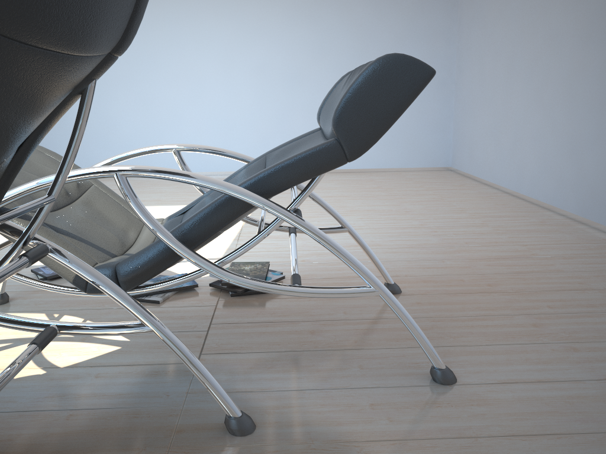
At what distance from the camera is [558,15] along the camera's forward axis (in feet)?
12.4

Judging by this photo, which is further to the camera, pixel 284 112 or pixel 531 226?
pixel 284 112

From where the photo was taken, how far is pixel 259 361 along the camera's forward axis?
5.66 ft

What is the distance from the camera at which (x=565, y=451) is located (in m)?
1.26

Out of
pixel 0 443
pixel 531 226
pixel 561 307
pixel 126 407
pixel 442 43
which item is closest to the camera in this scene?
pixel 0 443

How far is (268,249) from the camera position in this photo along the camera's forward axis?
3040 millimetres

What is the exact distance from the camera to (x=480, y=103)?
5.34 m

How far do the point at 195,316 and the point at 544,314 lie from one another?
1.38 metres

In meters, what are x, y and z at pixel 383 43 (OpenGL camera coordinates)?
(0.92, 2.10, -5.99)

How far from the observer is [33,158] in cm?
195

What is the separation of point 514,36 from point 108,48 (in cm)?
435

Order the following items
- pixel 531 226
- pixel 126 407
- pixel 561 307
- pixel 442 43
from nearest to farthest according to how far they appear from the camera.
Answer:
pixel 126 407, pixel 561 307, pixel 531 226, pixel 442 43

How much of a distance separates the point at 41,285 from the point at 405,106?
3.81 ft

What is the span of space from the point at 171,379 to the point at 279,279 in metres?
0.88

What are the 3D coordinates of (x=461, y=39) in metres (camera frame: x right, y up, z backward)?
(1.77, 2.09, -5.86)

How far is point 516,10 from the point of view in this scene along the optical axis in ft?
14.7

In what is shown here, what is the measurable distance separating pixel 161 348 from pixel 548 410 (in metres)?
1.23

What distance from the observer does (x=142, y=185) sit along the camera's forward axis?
5533 mm

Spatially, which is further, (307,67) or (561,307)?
(307,67)

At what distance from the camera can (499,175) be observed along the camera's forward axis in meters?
4.91

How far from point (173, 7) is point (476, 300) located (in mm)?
5027

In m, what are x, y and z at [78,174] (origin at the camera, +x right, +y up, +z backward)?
(-0.60, 0.14, -1.40)

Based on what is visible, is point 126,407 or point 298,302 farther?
point 298,302
